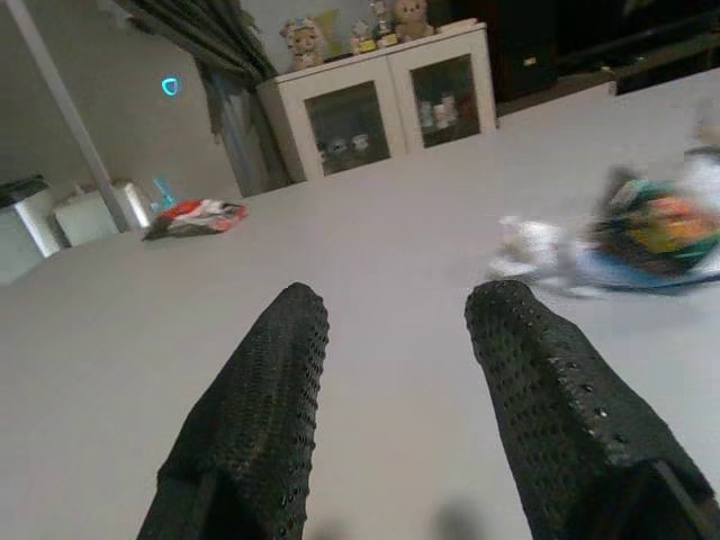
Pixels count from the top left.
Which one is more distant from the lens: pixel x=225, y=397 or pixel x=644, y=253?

pixel x=644, y=253

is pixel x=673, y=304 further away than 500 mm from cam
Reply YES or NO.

NO

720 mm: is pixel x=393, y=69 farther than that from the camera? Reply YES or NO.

YES

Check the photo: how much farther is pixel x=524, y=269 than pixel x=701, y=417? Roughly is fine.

106 mm

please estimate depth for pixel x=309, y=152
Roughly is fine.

1283 mm

